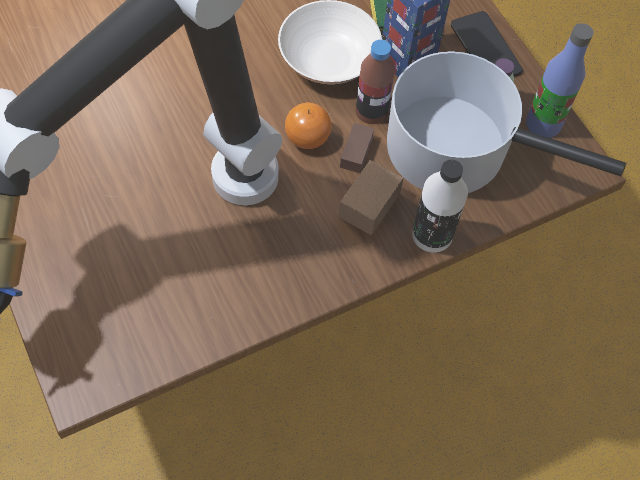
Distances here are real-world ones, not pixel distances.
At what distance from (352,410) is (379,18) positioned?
88.7 cm

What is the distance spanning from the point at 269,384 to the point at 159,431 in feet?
0.852

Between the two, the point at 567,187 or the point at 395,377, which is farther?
the point at 395,377

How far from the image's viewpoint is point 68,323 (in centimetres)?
136.8

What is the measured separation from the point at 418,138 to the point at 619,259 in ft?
3.121

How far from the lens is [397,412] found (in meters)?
2.073

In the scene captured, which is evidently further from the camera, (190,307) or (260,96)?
(260,96)

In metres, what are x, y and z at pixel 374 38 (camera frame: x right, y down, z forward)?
(0.093, -0.342, 1.591)

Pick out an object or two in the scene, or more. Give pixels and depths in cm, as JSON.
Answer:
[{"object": "bowl", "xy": [327, 41], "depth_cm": 162.7}, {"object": "block", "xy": [356, 148], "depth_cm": 149.8}]

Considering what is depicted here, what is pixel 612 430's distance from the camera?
2.072m

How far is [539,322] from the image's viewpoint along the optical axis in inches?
86.13

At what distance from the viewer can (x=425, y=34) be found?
1510 millimetres

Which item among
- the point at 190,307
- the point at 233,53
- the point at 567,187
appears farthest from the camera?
the point at 567,187

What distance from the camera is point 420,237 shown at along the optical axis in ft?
4.673

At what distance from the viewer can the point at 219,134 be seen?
1366mm

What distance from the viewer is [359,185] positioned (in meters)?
1.441

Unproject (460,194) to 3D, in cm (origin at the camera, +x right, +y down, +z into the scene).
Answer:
(19.8, -6.4, 132.2)

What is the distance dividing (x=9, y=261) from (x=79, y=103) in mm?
221
